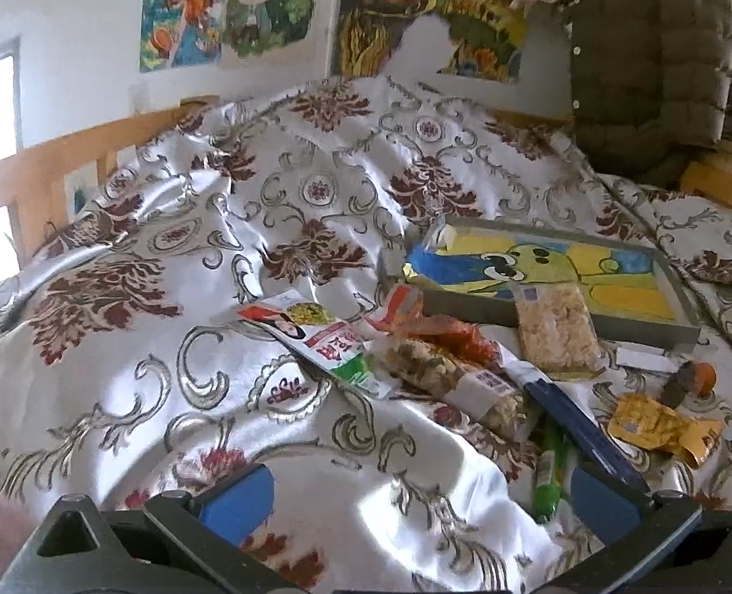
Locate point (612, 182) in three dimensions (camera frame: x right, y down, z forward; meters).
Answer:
(0.500, -0.253, 0.841)

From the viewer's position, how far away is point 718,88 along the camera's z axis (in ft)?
2.109

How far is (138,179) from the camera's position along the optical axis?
0.668m

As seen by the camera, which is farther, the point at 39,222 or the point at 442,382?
the point at 39,222

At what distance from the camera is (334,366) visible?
14.77 inches

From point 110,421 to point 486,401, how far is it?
0.274 metres

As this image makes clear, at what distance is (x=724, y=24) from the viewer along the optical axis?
24.30 inches

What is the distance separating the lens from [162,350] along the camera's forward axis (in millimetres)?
309

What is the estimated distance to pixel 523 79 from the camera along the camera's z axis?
1.187 metres

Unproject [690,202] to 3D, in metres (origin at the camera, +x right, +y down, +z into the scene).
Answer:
(0.580, -0.195, 0.680)

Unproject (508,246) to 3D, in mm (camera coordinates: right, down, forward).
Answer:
(215, -81, 681)

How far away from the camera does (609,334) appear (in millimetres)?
444

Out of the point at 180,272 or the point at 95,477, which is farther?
the point at 180,272

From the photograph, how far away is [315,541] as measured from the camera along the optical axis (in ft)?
0.694

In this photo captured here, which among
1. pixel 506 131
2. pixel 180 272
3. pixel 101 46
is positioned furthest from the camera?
pixel 101 46

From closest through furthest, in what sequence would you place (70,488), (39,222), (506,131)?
(70,488), (39,222), (506,131)

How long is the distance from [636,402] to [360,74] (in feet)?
3.651

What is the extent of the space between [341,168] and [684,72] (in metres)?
0.712

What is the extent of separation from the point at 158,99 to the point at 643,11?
1252 millimetres

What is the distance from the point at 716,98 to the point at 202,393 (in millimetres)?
977

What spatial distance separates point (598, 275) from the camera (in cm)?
60.5

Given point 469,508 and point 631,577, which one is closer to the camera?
point 631,577

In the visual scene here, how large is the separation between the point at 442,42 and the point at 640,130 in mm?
596
